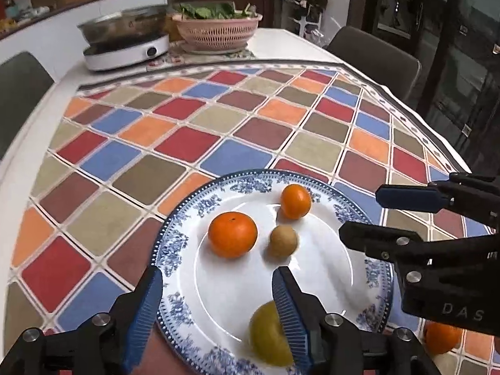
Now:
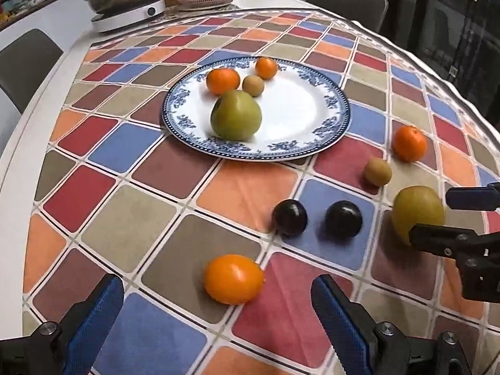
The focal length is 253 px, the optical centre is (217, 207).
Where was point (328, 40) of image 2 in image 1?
[362, 124]
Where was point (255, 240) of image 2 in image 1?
out of view
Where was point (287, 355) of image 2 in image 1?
out of view
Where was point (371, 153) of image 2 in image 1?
hidden
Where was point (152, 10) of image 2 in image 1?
[153, 50]
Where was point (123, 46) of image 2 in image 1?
[112, 101]
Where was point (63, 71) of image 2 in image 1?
[41, 125]
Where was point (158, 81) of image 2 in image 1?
[146, 192]
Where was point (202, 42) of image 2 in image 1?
[208, 117]
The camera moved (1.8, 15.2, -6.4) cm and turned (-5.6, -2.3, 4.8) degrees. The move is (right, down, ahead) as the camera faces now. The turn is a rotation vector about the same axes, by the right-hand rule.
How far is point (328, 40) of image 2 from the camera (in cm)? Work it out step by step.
In image 1: (362, 124)
Lens distortion: too large to triangulate
Depth ≈ 40.6 cm
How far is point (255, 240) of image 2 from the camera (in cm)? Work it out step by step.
In image 1: out of view, so can't triangulate
Depth ≈ 18.4 cm
